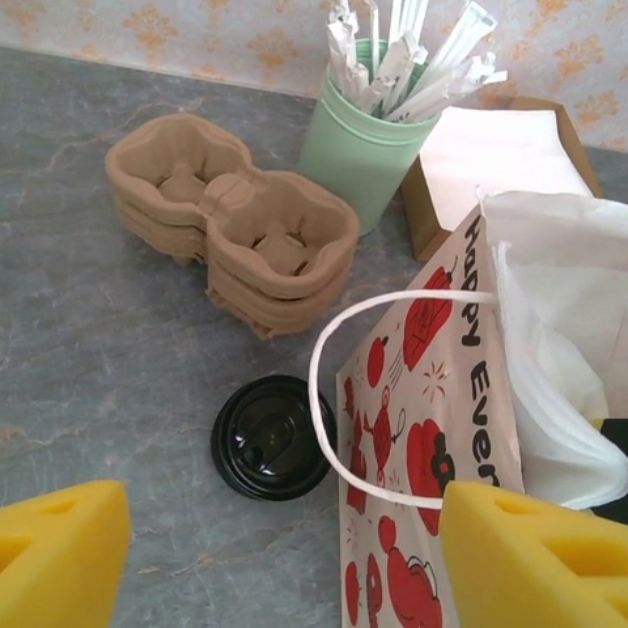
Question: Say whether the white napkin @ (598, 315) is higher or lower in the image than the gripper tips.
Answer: Higher

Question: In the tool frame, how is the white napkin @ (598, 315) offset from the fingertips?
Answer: Right: 0.180 meters; down: 0.056 meters; forward: 0.197 meters

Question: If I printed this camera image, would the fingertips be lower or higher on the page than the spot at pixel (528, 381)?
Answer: Lower

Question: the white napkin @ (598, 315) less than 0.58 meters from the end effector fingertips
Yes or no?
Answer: Yes

